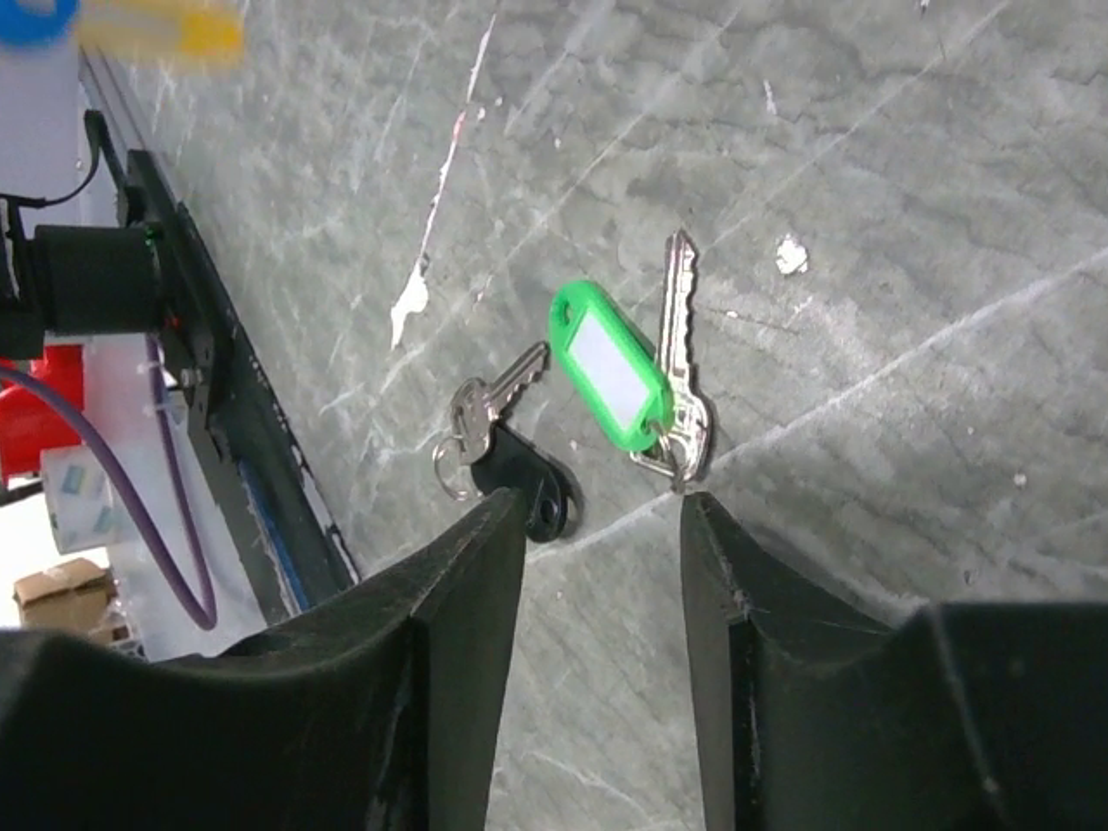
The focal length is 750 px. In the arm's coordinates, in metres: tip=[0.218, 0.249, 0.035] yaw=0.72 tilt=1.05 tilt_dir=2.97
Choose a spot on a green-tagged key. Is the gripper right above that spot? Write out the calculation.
Green-tagged key: pixel (605, 355)
Going straight down, the gripper lands at: (692, 486)
Offset right in the picture ≈ -0.024 m
Offset up in the picture ≈ 0.027 m
Picture right, in the arm's axes = (cos(yaw), sin(yaw)) = (cos(0.72), sin(0.72)) = (0.752, 0.659)
Picture up, in the arm's axes = (-sin(yaw), cos(yaw)) = (-0.659, 0.752)
Move = offset right · picture right + offset up · picture up = -0.024 · (0.752, 0.659) + 0.027 · (-0.659, 0.752) = (-0.036, 0.004) m
Goal = tip + move = (0.218, 0.249) + (-0.036, 0.004) = (0.182, 0.253) m
Length of the move = √((-0.036)² + 0.004²) = 0.036 m
Lined up (within 0.02 m)? 0.036 ≥ 0.02, so no
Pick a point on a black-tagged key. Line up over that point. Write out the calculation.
Black-tagged key: pixel (513, 468)
Going straight down, the gripper lands at: (692, 486)
Offset right in the picture ≈ -0.063 m
Offset up in the picture ≈ -0.005 m (measured in the arm's xy plane; from this camera angle, the point appears above the landing spot)
Picture right, in the arm's axes = (cos(yaw), sin(yaw)) = (cos(0.72), sin(0.72)) = (0.752, 0.659)
Picture up, in the arm's axes = (-sin(yaw), cos(yaw)) = (-0.659, 0.752)
Move = offset right · picture right + offset up · picture up = -0.063 · (0.752, 0.659) + (-0.005) · (-0.659, 0.752) = (-0.044, -0.045) m
Goal = tip + move = (0.218, 0.249) + (-0.044, -0.045) = (0.174, 0.204) m
Length of the move = √((-0.044)² + (-0.045)²) = 0.063 m
Already lined up (within 0.02 m)? 0.063 ≥ 0.02, so no
